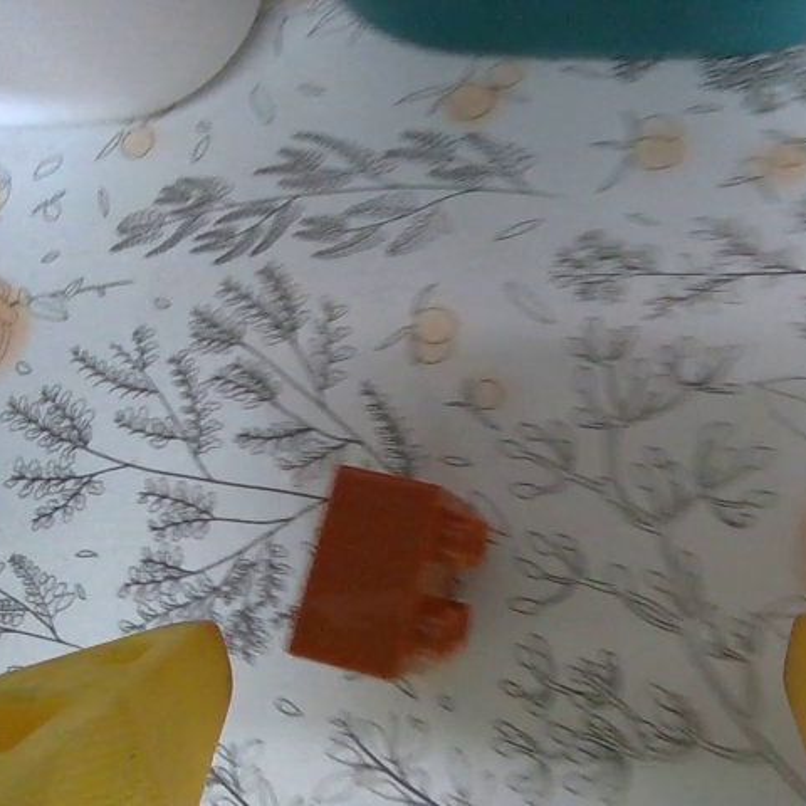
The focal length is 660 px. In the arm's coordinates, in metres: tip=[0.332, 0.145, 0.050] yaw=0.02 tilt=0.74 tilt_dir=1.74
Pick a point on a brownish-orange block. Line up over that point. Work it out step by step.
Brownish-orange block: pixel (382, 613)
Going straight down, the gripper lands at: (532, 637)
Offset right in the picture ≈ -0.021 m
Offset up in the picture ≈ 0.005 m
Picture right, in the arm's axes = (cos(yaw), sin(yaw)) = (cos(0.02), sin(0.02)) = (1.000, 0.020)
Picture up, in the arm's axes = (-sin(yaw), cos(yaw)) = (-0.020, 1.000)
Move = offset right × picture right + offset up × picture up = -0.021 × (1.000, 0.020) + 0.005 × (-0.020, 1.000) = (-0.021, 0.005) m
New position = tip + move = (0.332, 0.145) + (-0.021, 0.005) = (0.311, 0.150) m
Distance to move = √((-0.021)² + 0.005²) = 0.022 m
Already lined up (within 0.02 m)? 0.022 ≥ 0.02, so no
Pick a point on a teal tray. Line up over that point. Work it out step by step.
Teal tray: pixel (627, 29)
Going straight down, the gripper lands at: (532, 637)
Offset right in the picture ≈ 0.027 m
Offset up in the picture ≈ 0.125 m
Picture right, in the arm's axes = (cos(yaw), sin(yaw)) = (cos(0.02), sin(0.02)) = (1.000, 0.020)
Picture up, in the arm's axes = (-sin(yaw), cos(yaw)) = (-0.020, 1.000)
Move = offset right × picture right + offset up × picture up = 0.027 × (1.000, 0.020) + 0.125 × (-0.020, 1.000) = (0.025, 0.126) m
New position = tip + move = (0.332, 0.145) + (0.025, 0.126) = (0.357, 0.271) m
Distance to move = √(0.025² + 0.126²) = 0.128 m
Already lined up (within 0.02 m)? 0.128 ≥ 0.02, so no
